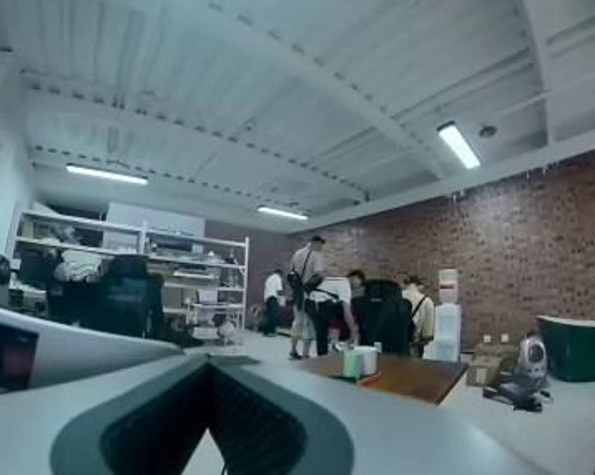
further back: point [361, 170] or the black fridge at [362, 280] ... not found
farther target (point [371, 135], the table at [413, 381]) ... point [371, 135]
